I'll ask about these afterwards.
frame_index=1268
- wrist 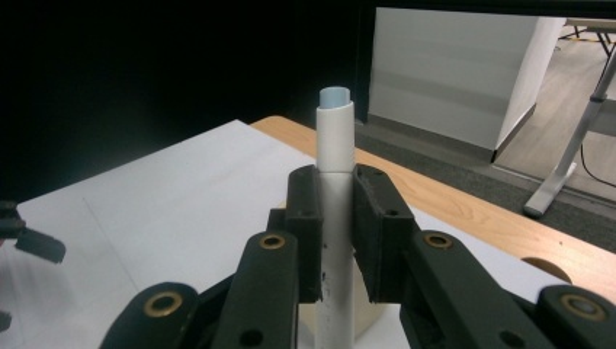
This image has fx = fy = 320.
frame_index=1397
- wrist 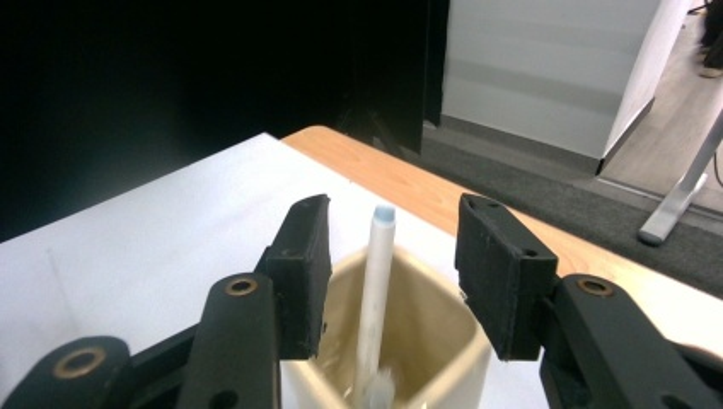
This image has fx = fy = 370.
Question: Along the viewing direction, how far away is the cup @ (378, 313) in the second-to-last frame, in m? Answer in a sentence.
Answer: The distance from the camera to the cup @ (378, 313) in the second-to-last frame is 0.27 m.

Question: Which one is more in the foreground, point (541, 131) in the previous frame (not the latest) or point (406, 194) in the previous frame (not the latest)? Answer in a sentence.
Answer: Between point (541, 131) in the previous frame (not the latest) and point (406, 194) in the previous frame (not the latest), the one closer to the camera is point (406, 194) in the previous frame (not the latest).

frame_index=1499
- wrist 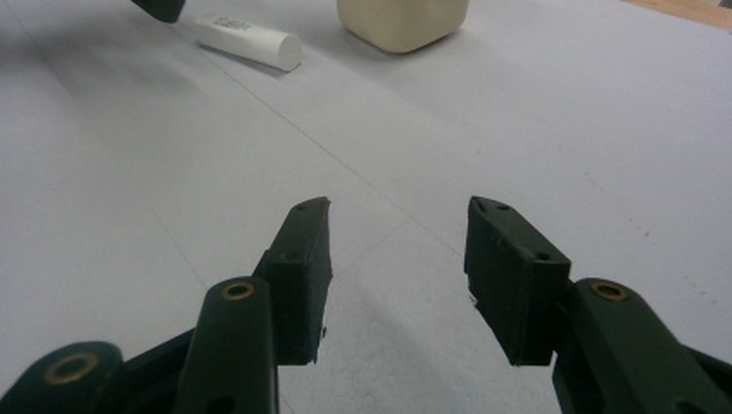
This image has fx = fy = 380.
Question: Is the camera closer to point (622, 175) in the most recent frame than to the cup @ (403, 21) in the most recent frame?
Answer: Yes

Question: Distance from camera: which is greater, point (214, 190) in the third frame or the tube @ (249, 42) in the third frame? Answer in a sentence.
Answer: Between the tube @ (249, 42) in the third frame and point (214, 190) in the third frame, the one that lies farther from the camera is the tube @ (249, 42) in the third frame.

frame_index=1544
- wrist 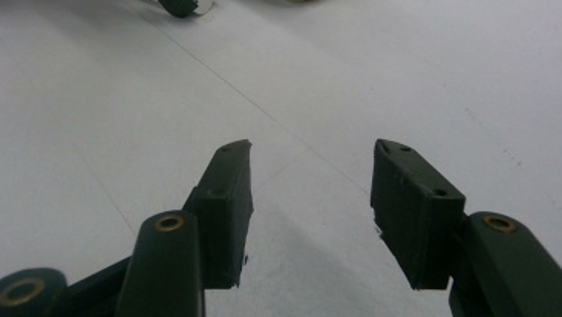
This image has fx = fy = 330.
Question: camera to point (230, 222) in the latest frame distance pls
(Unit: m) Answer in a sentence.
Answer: The distance from the camera to point (230, 222) in the latest frame comes out to 0.08 m.

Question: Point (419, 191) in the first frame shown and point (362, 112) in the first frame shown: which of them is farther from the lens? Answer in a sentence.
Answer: Comparing point (362, 112) in the first frame shown and point (419, 191) in the first frame shown, the more distant object is point (362, 112) in the first frame shown.

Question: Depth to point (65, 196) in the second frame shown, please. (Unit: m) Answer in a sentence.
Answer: The range from the camera to point (65, 196) in the second frame shown is 0.65 m.

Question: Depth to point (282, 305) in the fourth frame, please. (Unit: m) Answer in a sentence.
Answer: Looking through the camera, point (282, 305) in the fourth frame is about 0.13 m away.

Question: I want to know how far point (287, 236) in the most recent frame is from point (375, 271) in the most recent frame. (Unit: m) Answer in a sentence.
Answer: Point (287, 236) in the most recent frame and point (375, 271) in the most recent frame are 0.04 m apart.

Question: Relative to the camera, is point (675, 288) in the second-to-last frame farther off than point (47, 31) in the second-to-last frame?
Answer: No

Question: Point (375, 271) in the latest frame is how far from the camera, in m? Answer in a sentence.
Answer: The distance from the camera to point (375, 271) in the latest frame comes out to 0.14 m.

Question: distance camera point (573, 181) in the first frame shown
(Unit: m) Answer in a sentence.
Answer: The camera sees point (573, 181) in the first frame shown at a depth of 1.42 m.

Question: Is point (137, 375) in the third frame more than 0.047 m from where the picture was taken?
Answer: Yes

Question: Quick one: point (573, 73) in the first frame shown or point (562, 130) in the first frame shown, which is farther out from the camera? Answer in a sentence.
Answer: Depth comparison of point (562, 130) in the first frame shown and point (573, 73) in the first frame shown: the farther is point (573, 73) in the first frame shown.

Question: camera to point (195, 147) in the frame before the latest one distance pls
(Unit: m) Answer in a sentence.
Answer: In camera coordinates, point (195, 147) in the frame before the latest one has a depth of 0.22 m.

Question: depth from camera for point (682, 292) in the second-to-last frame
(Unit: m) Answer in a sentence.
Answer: The distance from the camera to point (682, 292) in the second-to-last frame comes out to 0.15 m.

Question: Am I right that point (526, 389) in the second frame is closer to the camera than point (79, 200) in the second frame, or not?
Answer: Yes

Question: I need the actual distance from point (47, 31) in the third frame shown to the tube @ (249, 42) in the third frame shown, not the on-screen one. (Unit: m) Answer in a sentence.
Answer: The straight-line distance between point (47, 31) in the third frame shown and the tube @ (249, 42) in the third frame shown is 0.20 m.

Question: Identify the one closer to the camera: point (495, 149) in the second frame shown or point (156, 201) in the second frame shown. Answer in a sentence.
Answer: Point (495, 149) in the second frame shown and point (156, 201) in the second frame shown differ in depth, and the closer of them is point (156, 201) in the second frame shown.

